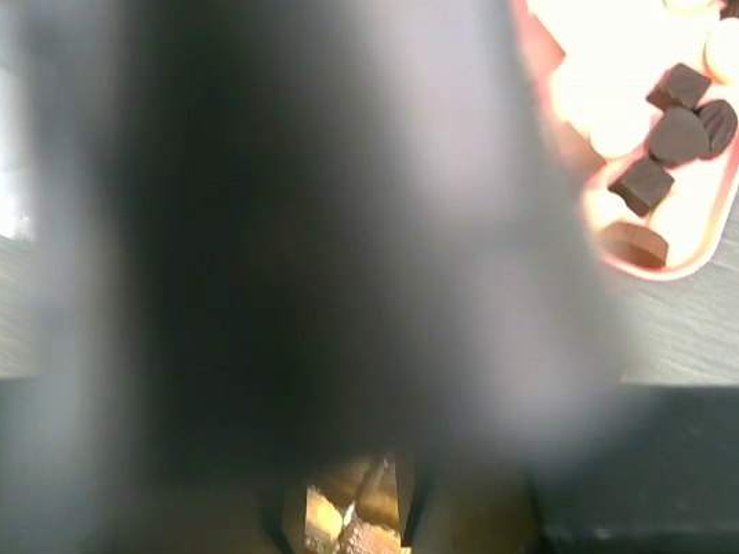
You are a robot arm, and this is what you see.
Query: width of the dark brown chocolate at 645,183 less than 1.6 cm?
Result: no
Query: Camera stays still; the dark brown chocolate at 645,183 moves. Right or left to be horizontally centred?
Result: left
